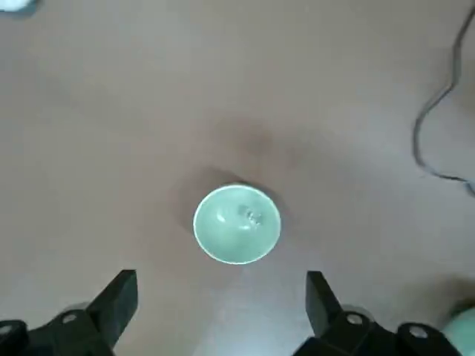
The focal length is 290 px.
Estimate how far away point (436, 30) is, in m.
0.378
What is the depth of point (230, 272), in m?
0.486
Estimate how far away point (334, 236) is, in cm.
46.5
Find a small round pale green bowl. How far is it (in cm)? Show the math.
Location: (237, 224)
Opposite edges: (193, 224), (280, 224)
Apparent span = 280 - 193 = 87 px
Physical span: about 12.6 cm
Distance from the camera = focal length * physical span / apparent span = 290 * 12.6 / 87 = 42.0 cm
